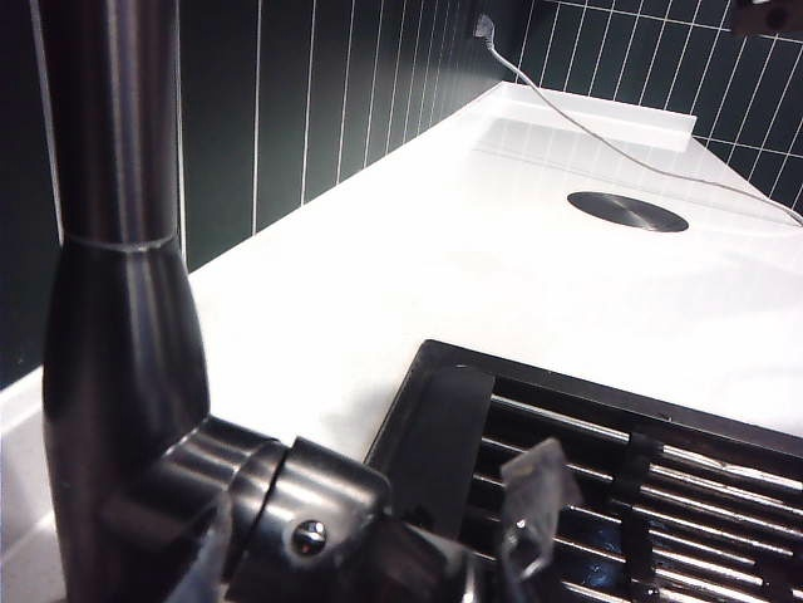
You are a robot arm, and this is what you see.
Which way, left or right in the camera's view, would the ribbed drainer at column 653, row 504 move if kicked on the side turned toward the faucet pipe at column 118, row 314?
a. left
b. right
=> b.
With pixel x growing to the right, is the x of the ribbed drainer at column 653, row 504 minus the x of the faucet pipe at column 118, row 314 negative or positive?
a. negative
b. positive
=> b.
Suppose we store range-from-camera for the faucet pipe at column 118, row 314 and the ribbed drainer at column 653, row 504. Which gets the minimum of the two ranges, the faucet pipe at column 118, row 314 or the ribbed drainer at column 653, row 504?
a. the ribbed drainer
b. the faucet pipe
=> b.
In a depth image where larger numbers mean farther from the camera, which would have the larger value, the faucet pipe at column 118, row 314 or the ribbed drainer at column 653, row 504?
a. the ribbed drainer
b. the faucet pipe
=> a.
